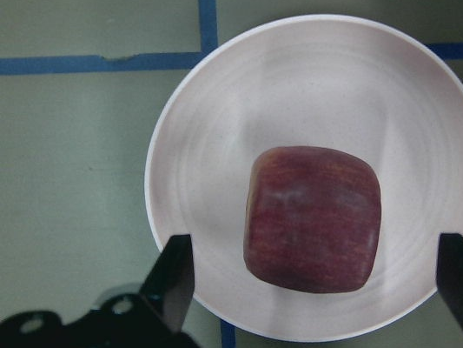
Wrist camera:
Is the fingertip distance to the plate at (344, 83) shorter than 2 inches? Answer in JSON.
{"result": false}
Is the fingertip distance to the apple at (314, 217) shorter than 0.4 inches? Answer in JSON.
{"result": false}
